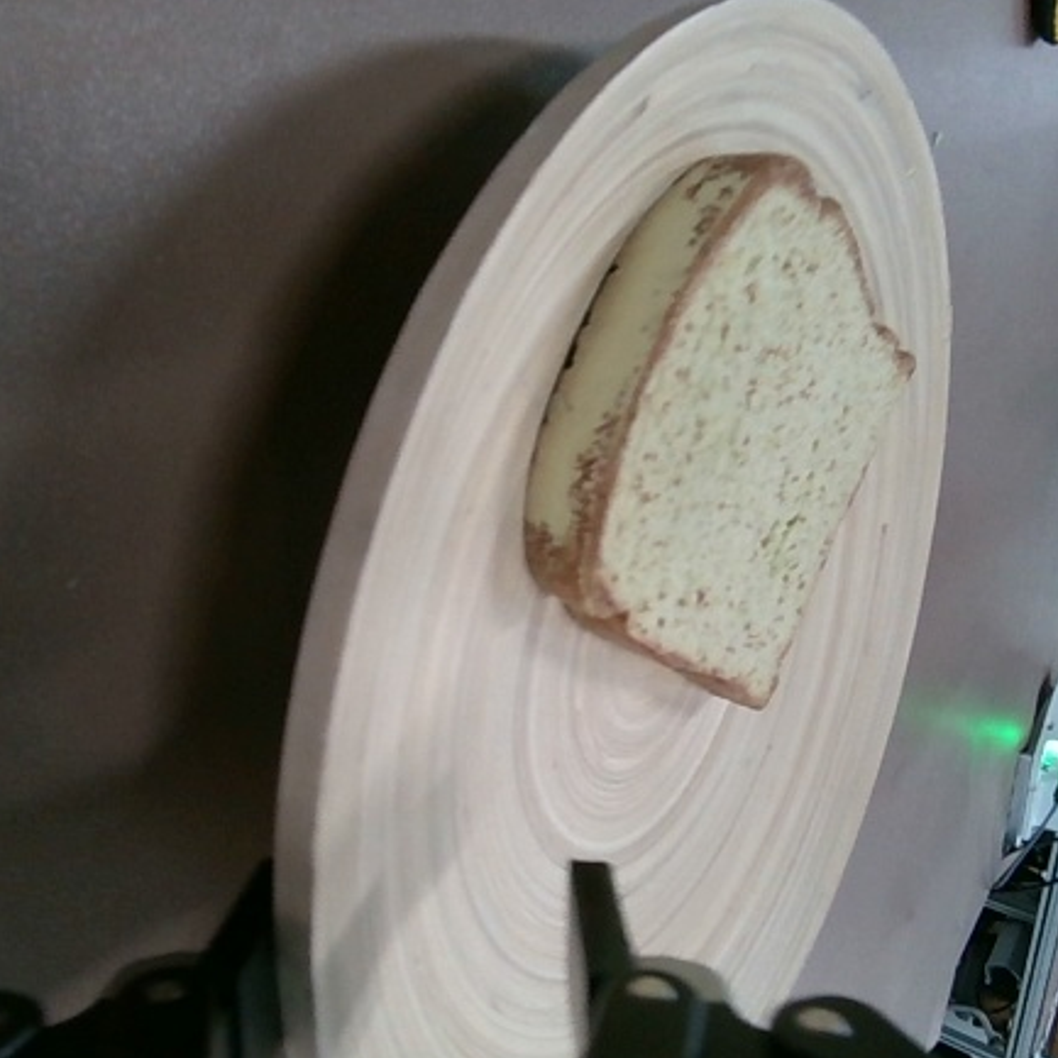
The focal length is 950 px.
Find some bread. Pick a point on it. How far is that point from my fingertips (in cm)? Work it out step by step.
Where the fingertips would meet: at (434, 947), depth: about 16.4 cm
Bread: at (734, 377), depth: about 19.9 cm
Ahead = object depth - fingertip depth = 19.9 - 16.4 = 3.5 cm
Right of the fingertips: about 6.1 cm
Down from the fingertips: about -10.7 cm
Total distance = sqrt(ahead^2 + right^2 + down^2) = sqrt(3.5^2 + 6.1^2 + (-10.7)^2) = 12.8 cm
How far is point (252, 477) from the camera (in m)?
0.163
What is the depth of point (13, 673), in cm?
13.7
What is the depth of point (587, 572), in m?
0.184
